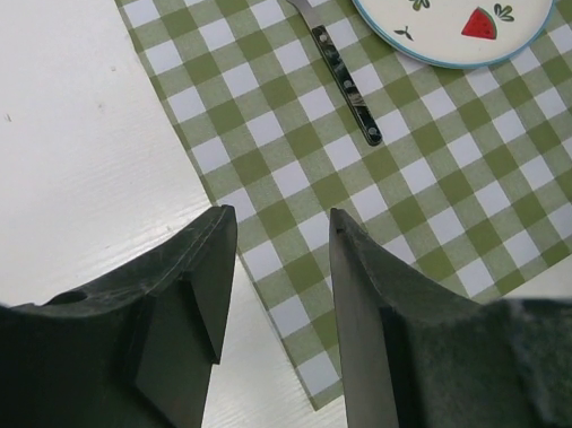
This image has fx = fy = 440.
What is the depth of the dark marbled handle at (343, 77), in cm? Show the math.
Real size ≈ 11.5 cm
Endpoints: (317, 27), (377, 143)
Size in the image = √((377 - 317)² + (143 - 27)²) = 131 px
Depth = focal length · real size / size in the image = 440 · 11.5 / 131 = 38.6 cm
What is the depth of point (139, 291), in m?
0.077
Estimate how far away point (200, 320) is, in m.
0.099
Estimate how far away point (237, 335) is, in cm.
33.9
